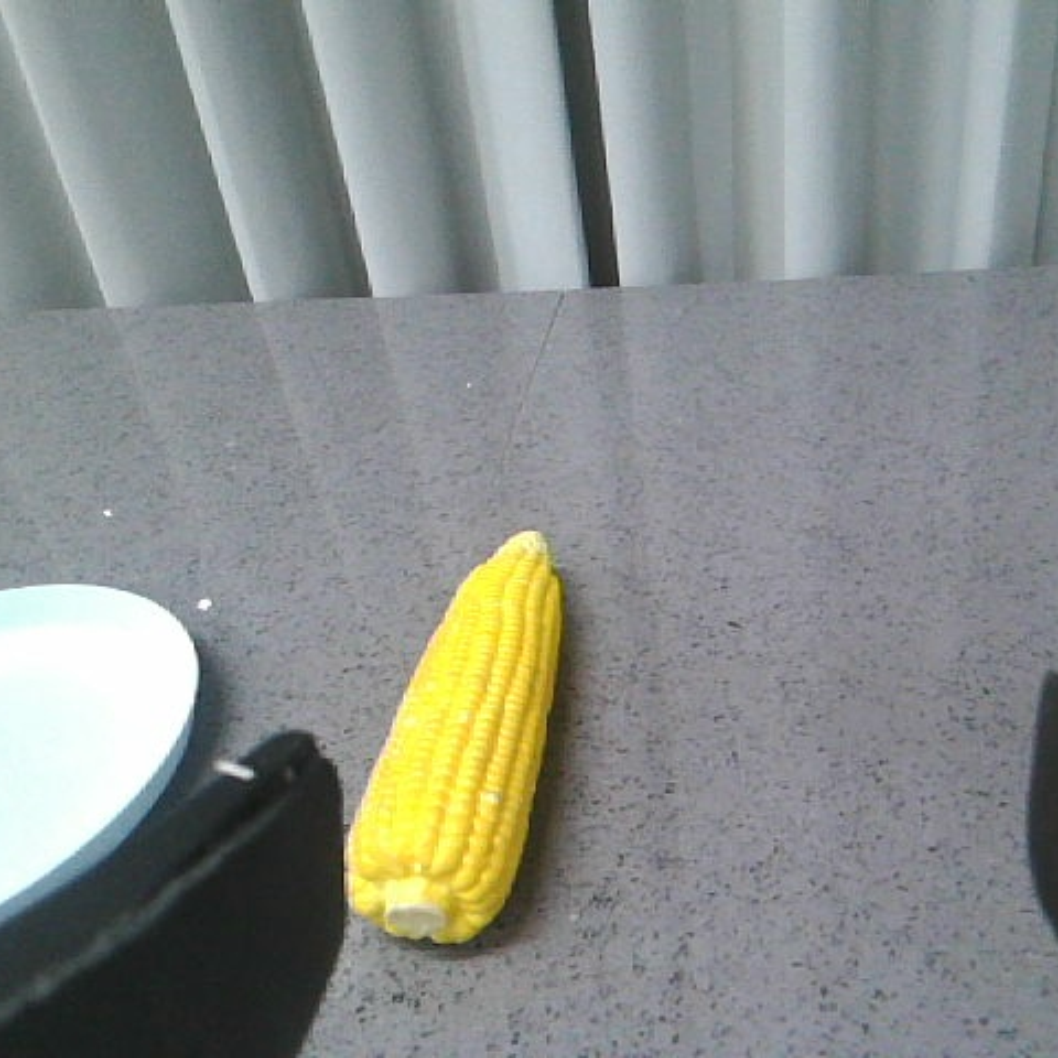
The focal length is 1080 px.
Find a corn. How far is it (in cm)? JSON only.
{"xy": [437, 838], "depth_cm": 30.8}
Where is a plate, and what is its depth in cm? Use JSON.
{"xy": [84, 666], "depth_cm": 43.9}
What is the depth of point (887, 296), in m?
0.708
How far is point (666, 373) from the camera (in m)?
0.636
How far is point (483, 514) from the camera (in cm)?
52.4
